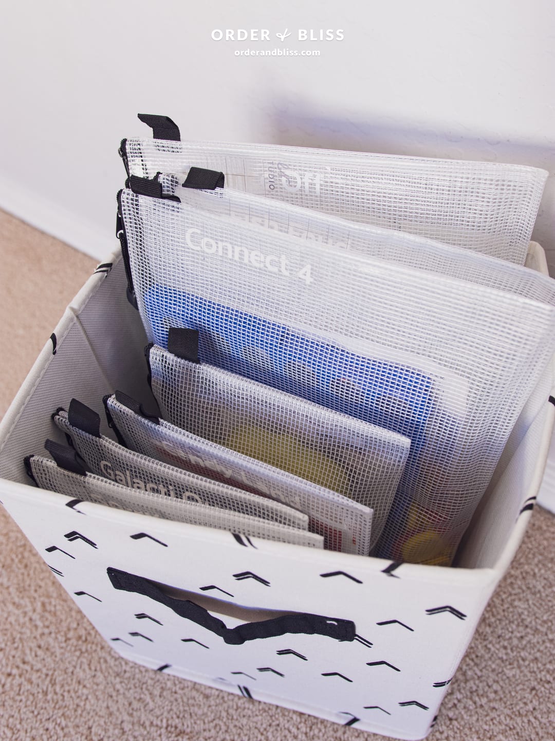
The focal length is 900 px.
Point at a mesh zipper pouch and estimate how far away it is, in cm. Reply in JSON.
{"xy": [372, 189], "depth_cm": 66.0}
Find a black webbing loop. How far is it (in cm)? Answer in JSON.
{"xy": [244, 629], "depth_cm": 64.2}
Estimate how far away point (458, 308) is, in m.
0.59
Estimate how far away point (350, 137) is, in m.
0.73
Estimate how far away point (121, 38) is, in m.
0.80
